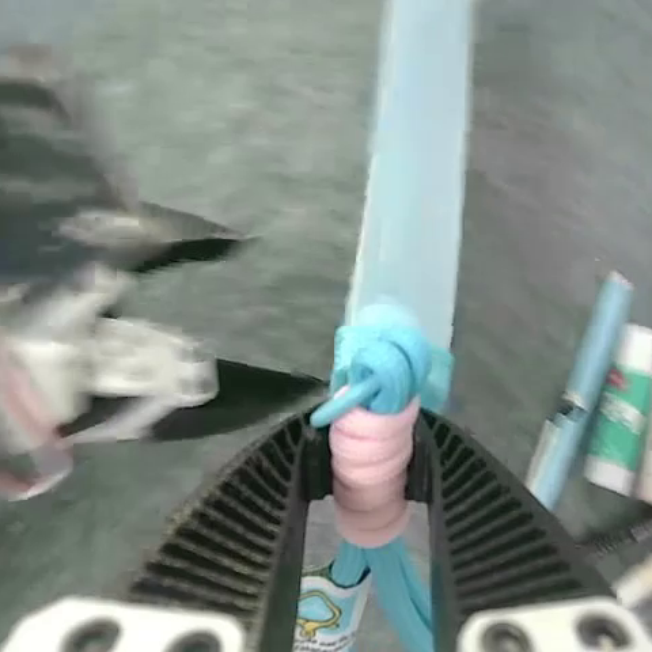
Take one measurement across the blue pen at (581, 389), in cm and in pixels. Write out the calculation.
Physical size ≈ 1.8 cm
Edges: (567, 384), (598, 397)
Apparent size = √((598 − 567)² + (397 − 384)²) = 34 px
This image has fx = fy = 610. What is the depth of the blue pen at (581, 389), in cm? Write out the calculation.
Depth = focal length × physical size / apparent size = 610 × 1.8 / 34 = 32.3 cm
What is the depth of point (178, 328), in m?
0.30
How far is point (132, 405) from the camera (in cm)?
18.9
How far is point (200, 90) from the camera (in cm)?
31.8
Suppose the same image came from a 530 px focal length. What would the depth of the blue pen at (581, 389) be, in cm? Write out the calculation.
Depth = focal length × physical size / apparent size = 530 × 1.8 / 34 = 28.1 cm
